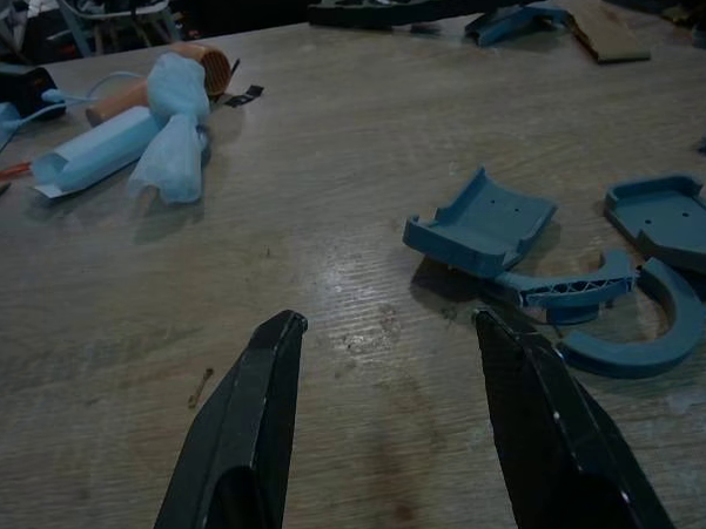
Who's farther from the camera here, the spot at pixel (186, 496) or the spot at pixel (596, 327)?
The spot at pixel (596, 327).

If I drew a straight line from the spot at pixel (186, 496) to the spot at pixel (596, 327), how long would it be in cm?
18 cm.

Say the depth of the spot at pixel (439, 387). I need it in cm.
19 cm.

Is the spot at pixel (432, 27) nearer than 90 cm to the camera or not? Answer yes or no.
Yes.

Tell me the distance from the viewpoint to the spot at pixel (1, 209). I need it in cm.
33 cm.

